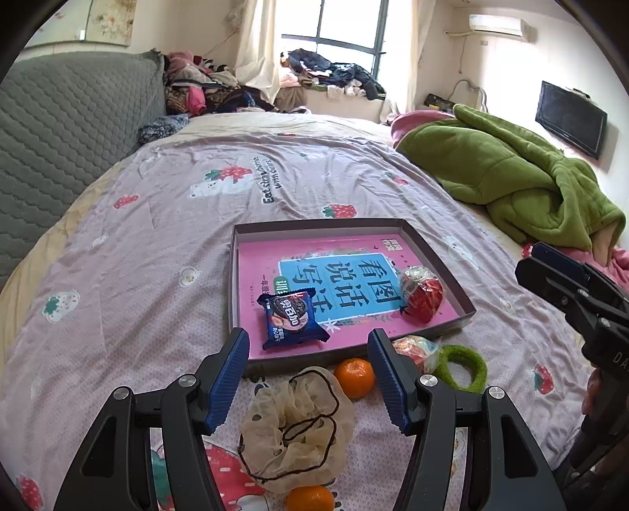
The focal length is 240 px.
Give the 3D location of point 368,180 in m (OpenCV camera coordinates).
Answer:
(0.149, -0.233, 0.593)

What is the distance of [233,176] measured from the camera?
0.53m

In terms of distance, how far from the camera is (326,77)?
2158mm

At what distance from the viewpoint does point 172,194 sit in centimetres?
45.6

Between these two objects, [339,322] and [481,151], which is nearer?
[339,322]

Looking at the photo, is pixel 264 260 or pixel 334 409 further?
pixel 264 260

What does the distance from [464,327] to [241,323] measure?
0.977ft

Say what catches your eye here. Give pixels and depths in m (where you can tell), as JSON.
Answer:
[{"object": "grey padded headboard", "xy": [59, 130]}, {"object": "blue Oreo packet", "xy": [293, 320], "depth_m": 0.246}, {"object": "beige scrunchie", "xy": [299, 427], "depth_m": 0.167}, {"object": "window", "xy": [349, 27]}, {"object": "colourful wrapped egg", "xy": [415, 350], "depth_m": 0.201}, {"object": "green quilt", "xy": [511, 181], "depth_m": 0.486}]

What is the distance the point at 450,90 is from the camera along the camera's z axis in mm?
2185

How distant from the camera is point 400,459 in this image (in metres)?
0.16

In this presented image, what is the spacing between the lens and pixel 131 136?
30.74 inches

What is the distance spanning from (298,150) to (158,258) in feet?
1.83

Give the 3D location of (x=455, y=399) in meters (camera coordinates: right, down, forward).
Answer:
(0.050, 0.045, 0.064)

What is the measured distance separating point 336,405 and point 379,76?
12.660 feet

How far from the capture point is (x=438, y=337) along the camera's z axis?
272mm

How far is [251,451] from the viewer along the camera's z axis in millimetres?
139

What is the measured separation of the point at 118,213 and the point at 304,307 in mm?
453

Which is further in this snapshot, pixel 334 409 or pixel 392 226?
pixel 392 226
